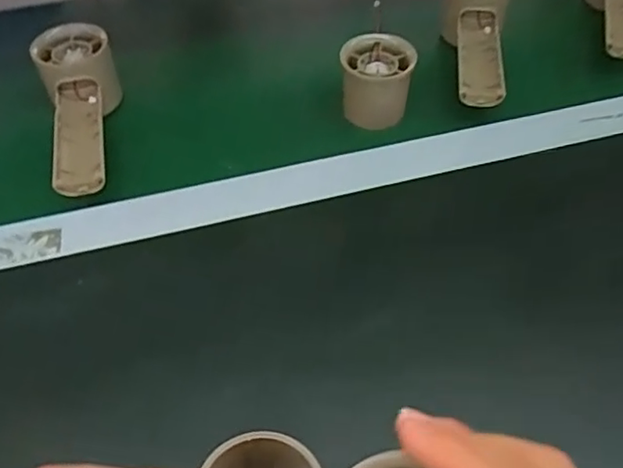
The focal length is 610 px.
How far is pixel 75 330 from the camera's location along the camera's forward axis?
0.377m

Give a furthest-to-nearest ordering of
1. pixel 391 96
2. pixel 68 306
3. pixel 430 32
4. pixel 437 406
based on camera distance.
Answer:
pixel 430 32, pixel 391 96, pixel 437 406, pixel 68 306

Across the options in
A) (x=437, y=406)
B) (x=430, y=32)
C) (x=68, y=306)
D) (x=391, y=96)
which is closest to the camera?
(x=68, y=306)

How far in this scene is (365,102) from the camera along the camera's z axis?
0.465 metres

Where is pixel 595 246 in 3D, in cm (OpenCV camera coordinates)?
(19.7, 0.8, 42.2)

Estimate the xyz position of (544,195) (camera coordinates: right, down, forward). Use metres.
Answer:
(0.169, -0.028, 0.442)

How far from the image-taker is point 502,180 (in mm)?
448

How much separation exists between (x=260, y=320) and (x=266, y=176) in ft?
0.331

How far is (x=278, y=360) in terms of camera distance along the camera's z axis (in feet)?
1.382

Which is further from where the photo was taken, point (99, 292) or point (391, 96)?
point (391, 96)

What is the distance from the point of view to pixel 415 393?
42.3 centimetres

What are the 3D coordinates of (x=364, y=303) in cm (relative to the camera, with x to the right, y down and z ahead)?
(3.8, 5.0, 44.0)

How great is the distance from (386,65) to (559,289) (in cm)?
20.9

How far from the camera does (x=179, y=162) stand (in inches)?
19.27

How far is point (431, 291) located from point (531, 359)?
0.266ft

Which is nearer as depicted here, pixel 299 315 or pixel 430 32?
pixel 299 315

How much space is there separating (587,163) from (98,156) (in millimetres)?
350

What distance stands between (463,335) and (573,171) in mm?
144

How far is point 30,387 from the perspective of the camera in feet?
1.184

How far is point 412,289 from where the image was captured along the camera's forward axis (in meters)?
0.443

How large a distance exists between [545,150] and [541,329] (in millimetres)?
131

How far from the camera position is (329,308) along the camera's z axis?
17.11 inches
